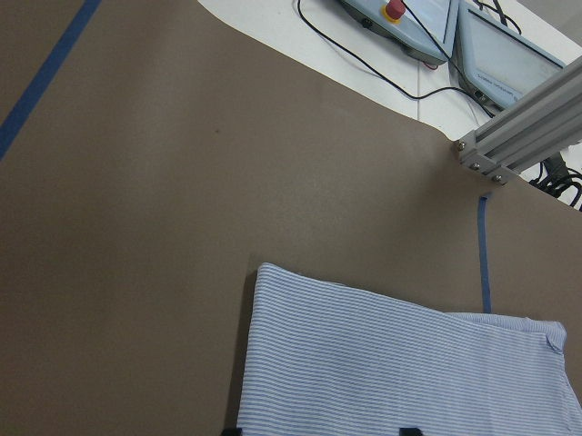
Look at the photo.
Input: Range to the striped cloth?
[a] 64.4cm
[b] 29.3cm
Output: [b]
